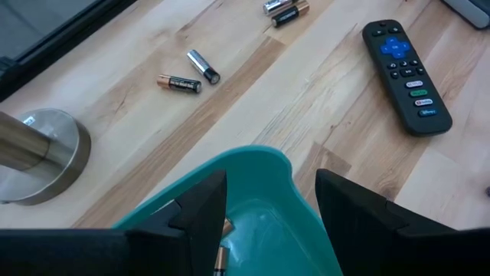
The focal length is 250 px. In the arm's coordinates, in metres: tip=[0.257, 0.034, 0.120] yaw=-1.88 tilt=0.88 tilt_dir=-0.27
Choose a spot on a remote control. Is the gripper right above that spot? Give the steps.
Remote control: pixel (406, 77)
Going straight down, the gripper lands at: (265, 231)
Error right in the image: about 0.141 m
Error up in the image: about 0.135 m
Image right, in the arm's axes = (cos(yaw), sin(yaw)) = (cos(-1.88), sin(-1.88)) = (-0.304, -0.953)
Image up, in the arm's axes = (-sin(yaw), cos(yaw)) = (0.953, -0.304)
Move = error right * image right + error up * image up = 0.141 * (-0.304, -0.953) + 0.135 * (0.953, -0.304) = (0.086, -0.175) m
Target = tip + move = (0.257, 0.034) + (0.086, -0.175) = (0.343, -0.141) m
Distance to move = sqrt(0.086^2 + (-0.175)^2) = 0.195 m
Lined up (within 0.02 m)? 0.195 >= 0.02, so no
